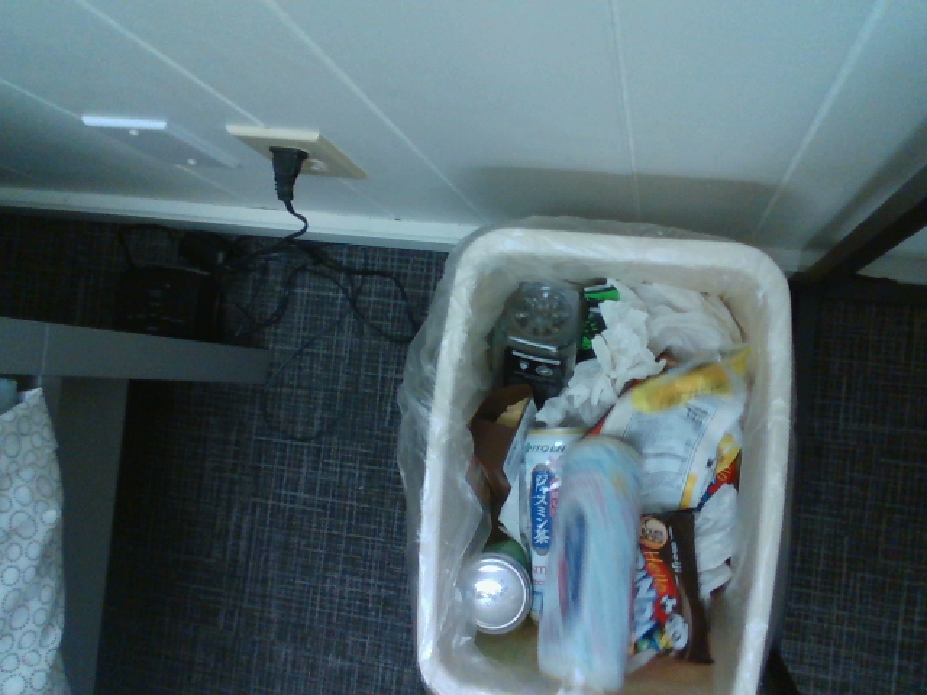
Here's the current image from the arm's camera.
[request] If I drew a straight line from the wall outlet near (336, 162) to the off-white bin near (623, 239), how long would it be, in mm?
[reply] 267 mm.
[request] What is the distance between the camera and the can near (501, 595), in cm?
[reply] 69.3 cm.
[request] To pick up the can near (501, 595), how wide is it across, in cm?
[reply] 5.0 cm.
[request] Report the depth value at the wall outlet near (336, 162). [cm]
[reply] 76.3 cm.
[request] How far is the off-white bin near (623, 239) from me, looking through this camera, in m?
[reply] 0.648 m.
